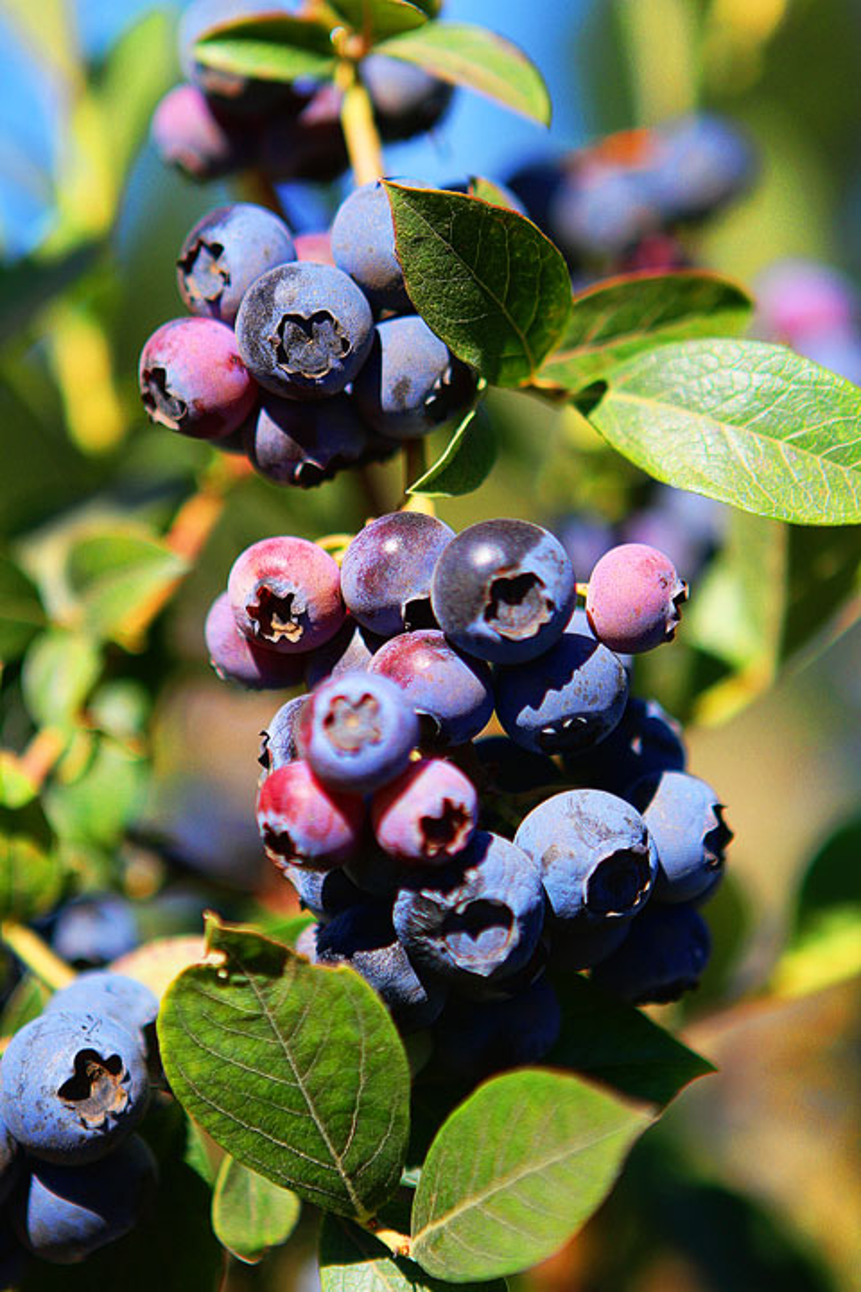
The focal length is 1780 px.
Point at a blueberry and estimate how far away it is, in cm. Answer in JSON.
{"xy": [472, 914], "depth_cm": 17.5}
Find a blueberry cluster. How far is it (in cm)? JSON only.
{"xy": [460, 797], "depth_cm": 17.3}
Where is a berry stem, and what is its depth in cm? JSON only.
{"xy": [359, 126], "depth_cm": 22.7}
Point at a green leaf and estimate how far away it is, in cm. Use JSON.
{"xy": [291, 1070], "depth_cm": 18.0}
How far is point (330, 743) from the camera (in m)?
0.171
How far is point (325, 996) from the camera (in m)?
0.176
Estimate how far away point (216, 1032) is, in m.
0.179
